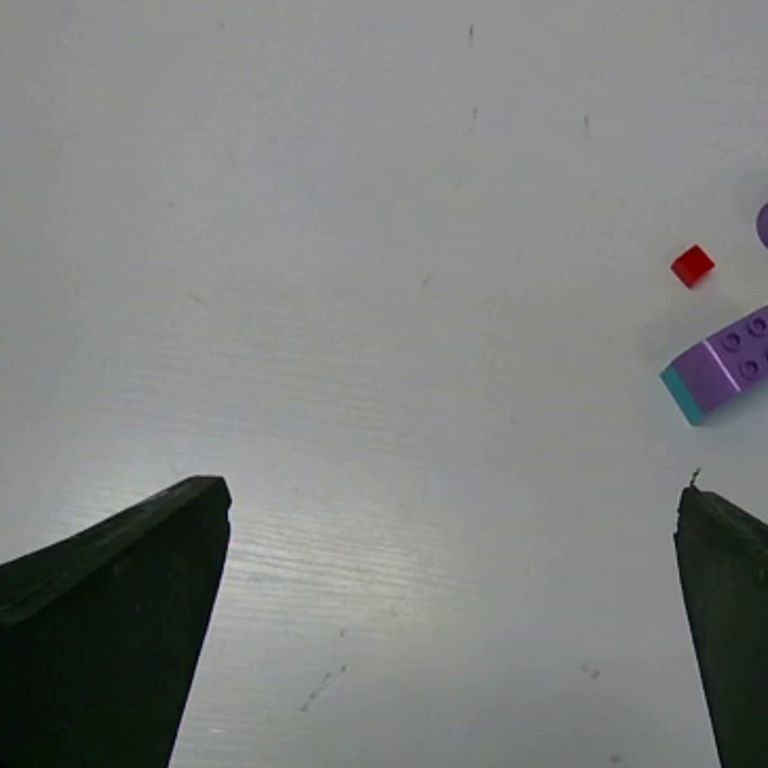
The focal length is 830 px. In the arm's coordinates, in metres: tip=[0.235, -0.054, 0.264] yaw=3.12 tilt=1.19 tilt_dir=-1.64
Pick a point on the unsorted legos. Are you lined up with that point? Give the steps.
Unsorted legos: pixel (735, 359)
Spot straight below the gripper: (406, 606)
Gap right in the picture ~ 0.152 m
Gap up in the picture ~ 0.114 m
Picture right, in the arm's axes = (cos(yaw), sin(yaw)) = (cos(3.12), sin(3.12)) = (-1.000, 0.022)
Picture up, in the arm's axes = (-sin(yaw), cos(yaw)) = (-0.022, -1.000)
Move = gap right * picture right + gap up * picture up = 0.152 * (-1.000, 0.022) + 0.114 * (-0.022, -1.000) = (-0.155, -0.111) m
Goal = tip + move = (0.235, -0.054) + (-0.155, -0.111) = (0.080, -0.165) m
Distance to move = sqrt((-0.155)**2 + (-0.111)**2) = 0.191 m
Lined up (within 0.02 m)? 0.191 >= 0.02, so no
